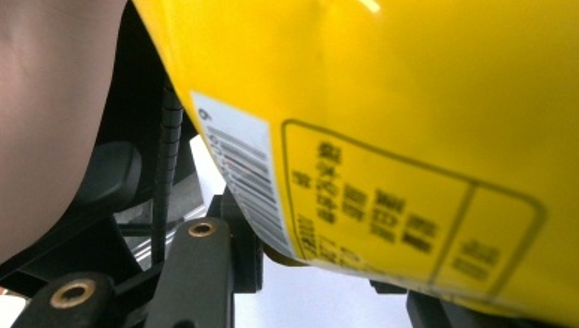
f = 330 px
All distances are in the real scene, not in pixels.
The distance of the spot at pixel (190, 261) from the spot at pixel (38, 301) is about 28 mm.
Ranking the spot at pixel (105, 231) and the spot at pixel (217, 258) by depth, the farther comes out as the spot at pixel (105, 231).
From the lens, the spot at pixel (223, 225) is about 81 mm away.
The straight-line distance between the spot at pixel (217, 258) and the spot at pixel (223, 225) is 12 mm.
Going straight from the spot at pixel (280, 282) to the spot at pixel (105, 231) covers 176 mm.
